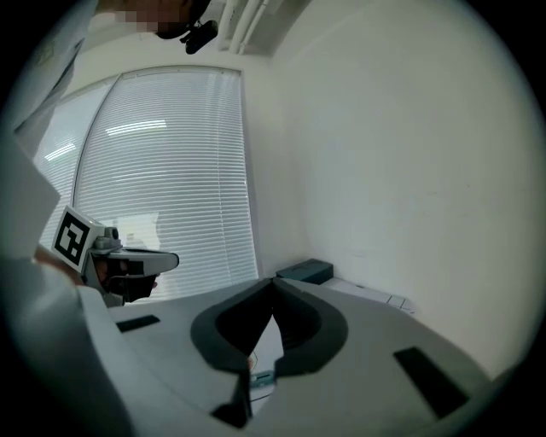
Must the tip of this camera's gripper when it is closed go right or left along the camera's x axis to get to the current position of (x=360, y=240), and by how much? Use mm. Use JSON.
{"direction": "right", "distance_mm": 342}

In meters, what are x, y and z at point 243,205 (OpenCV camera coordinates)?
(-0.165, -0.063, 0.690)

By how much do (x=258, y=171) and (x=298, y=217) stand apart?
1.196 ft

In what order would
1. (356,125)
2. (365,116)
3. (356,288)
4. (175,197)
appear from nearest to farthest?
(365,116), (356,125), (356,288), (175,197)

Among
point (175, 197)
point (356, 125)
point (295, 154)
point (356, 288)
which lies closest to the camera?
point (356, 125)

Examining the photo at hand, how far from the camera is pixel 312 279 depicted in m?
0.503

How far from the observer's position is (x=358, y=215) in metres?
0.439

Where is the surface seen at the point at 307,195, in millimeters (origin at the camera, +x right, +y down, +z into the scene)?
(186, -115, 691)

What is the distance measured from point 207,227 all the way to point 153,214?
29.1cm

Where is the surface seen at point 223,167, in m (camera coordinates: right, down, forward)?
(-0.276, -0.272, 0.663)

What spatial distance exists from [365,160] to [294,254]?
60.1cm

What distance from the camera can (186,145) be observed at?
586 millimetres

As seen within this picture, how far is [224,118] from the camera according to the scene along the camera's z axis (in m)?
0.677

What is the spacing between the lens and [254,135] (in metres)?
0.725

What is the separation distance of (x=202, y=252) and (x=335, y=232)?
2.123ft

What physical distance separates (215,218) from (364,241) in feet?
2.229

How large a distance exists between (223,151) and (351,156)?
25.64 inches

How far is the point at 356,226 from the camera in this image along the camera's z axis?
45.4 centimetres

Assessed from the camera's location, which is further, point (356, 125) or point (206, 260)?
point (206, 260)

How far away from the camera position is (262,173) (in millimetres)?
721

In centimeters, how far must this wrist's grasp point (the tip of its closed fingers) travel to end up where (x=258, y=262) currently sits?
60.0

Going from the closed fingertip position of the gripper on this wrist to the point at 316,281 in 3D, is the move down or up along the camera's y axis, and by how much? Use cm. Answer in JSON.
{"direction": "down", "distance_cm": 22.8}

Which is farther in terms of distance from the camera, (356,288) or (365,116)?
(356,288)

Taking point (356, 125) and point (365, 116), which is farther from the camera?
point (356, 125)

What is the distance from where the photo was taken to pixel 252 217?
2.230 ft

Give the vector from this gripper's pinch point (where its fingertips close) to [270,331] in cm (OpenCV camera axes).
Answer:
(-0.1, 28.3, 19.7)

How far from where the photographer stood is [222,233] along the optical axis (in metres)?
0.636
